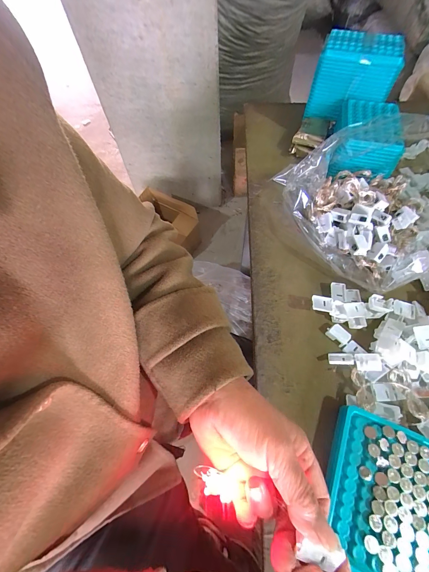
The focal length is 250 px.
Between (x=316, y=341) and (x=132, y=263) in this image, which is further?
(x=316, y=341)

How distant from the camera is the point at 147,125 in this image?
0.955 m

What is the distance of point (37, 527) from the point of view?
0.592ft

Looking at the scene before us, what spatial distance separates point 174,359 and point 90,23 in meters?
0.973

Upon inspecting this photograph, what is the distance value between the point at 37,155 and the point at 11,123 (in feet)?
0.055

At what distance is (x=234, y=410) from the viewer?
0.183 metres

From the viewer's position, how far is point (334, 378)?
304mm

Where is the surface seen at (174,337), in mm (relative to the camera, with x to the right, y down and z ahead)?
(-36, 46, 222)

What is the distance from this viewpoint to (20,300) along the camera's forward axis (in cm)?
15.8

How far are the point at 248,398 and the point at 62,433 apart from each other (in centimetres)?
14.0

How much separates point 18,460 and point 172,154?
1.126m

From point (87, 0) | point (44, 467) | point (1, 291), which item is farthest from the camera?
point (87, 0)

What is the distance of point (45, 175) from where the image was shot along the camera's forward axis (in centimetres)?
14.4

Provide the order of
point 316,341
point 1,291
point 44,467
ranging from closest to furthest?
point 1,291, point 44,467, point 316,341

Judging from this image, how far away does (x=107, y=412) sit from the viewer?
0.202 m

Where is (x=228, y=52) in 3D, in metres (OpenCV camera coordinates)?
(0.054, -0.909, 0.996)

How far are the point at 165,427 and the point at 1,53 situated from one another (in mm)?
378

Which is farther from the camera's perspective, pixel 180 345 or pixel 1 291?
pixel 180 345

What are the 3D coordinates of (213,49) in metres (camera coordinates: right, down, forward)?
(-0.003, -0.664, 0.717)

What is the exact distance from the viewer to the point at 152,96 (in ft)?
2.788

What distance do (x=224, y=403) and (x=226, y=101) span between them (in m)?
1.440

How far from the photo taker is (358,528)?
223 mm

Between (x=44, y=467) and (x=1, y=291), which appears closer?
(x=1, y=291)
